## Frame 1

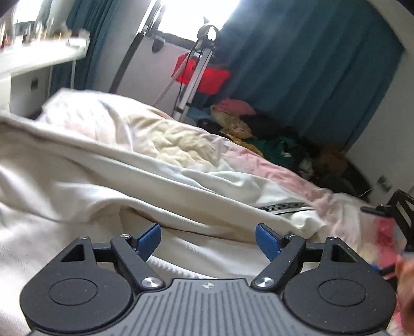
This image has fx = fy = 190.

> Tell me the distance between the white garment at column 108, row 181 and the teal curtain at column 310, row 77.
1619 mm
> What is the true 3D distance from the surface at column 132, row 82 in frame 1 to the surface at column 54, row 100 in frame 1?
969 mm
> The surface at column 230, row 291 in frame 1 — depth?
56 mm
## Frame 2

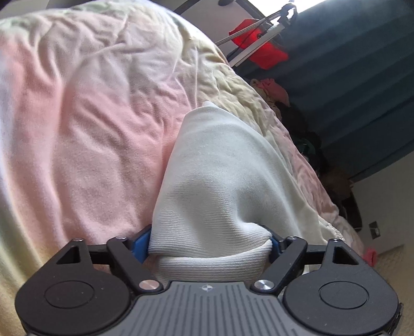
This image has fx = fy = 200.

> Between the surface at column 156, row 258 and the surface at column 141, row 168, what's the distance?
89 mm
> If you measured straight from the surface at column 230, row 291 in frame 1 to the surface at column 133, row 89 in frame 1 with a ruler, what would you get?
1463 mm
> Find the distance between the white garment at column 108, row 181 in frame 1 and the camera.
264 mm
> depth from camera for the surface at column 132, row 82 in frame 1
1190 mm
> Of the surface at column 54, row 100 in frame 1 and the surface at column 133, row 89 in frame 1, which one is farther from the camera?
The surface at column 133, row 89 in frame 1
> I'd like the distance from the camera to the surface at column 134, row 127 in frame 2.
189 mm
